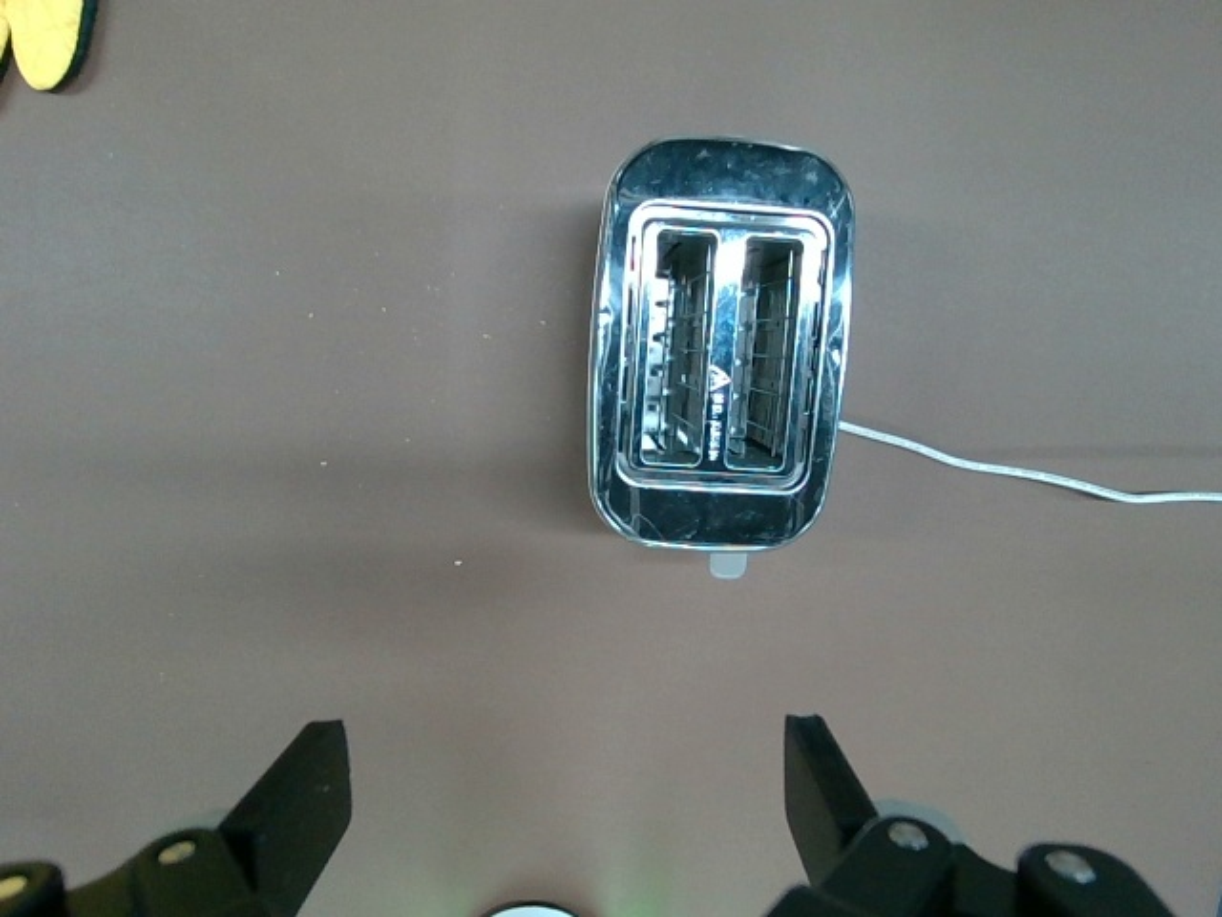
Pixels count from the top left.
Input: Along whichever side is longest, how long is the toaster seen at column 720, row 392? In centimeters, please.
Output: 24.1cm.
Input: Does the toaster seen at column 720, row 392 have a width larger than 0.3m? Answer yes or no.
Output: No.
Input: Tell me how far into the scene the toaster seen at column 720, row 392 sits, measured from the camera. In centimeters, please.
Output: 44.1cm.
